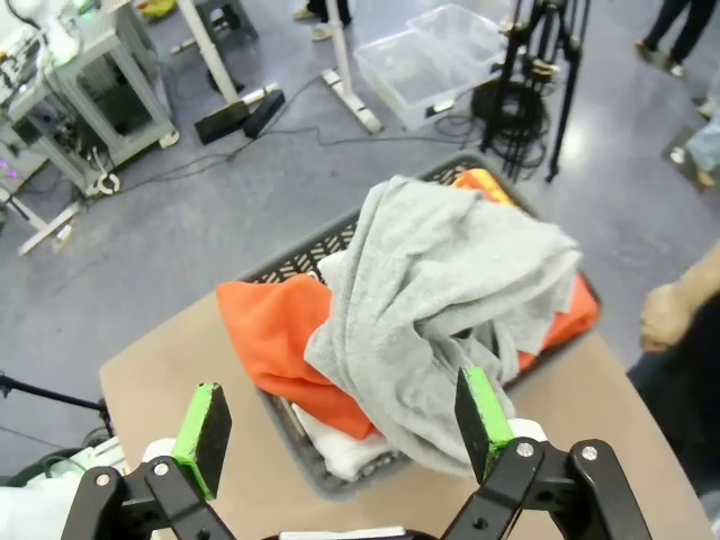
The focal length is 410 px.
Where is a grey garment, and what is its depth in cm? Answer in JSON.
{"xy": [453, 278], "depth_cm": 21.5}
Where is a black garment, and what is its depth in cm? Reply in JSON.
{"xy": [660, 27], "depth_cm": 156.3}
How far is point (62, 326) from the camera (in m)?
1.55
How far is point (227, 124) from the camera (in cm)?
179.8
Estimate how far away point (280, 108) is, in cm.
187.1
